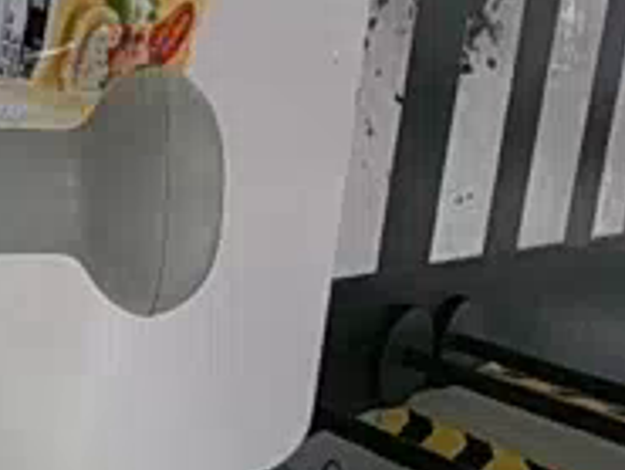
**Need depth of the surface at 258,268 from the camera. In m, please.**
0.5 m

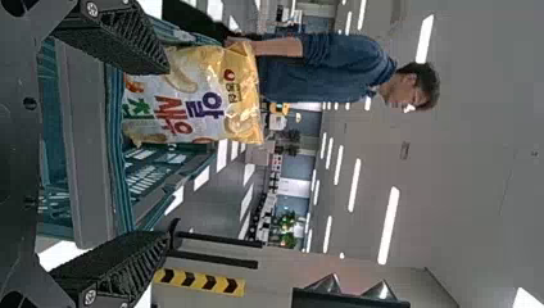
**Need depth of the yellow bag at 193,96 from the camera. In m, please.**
0.4 m

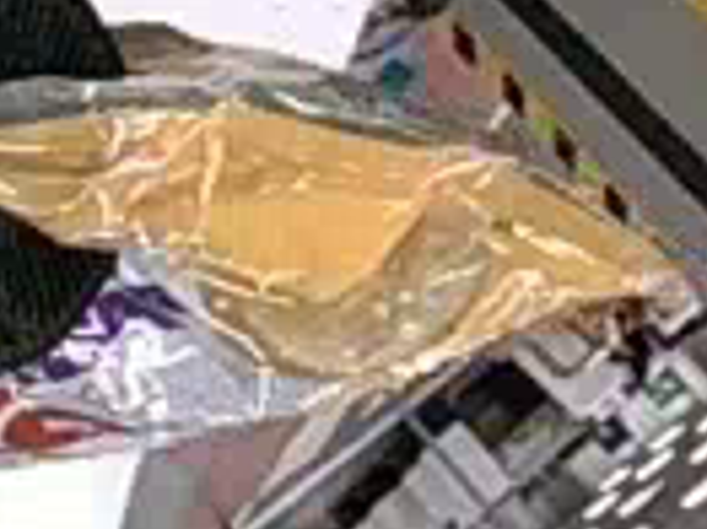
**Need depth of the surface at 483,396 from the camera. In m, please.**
10.8 m

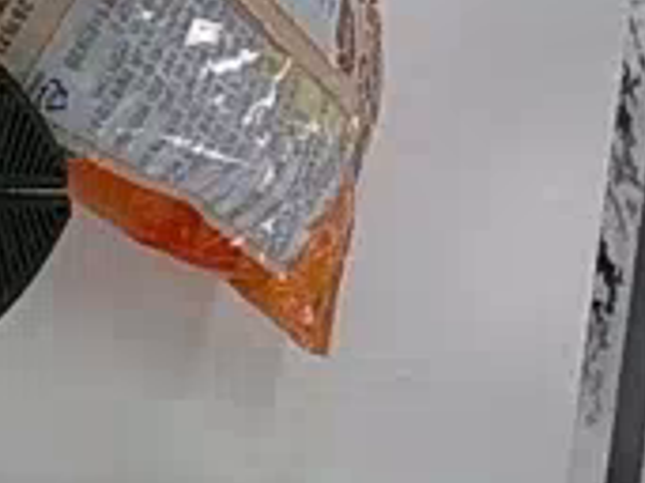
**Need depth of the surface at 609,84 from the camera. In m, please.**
0.6 m

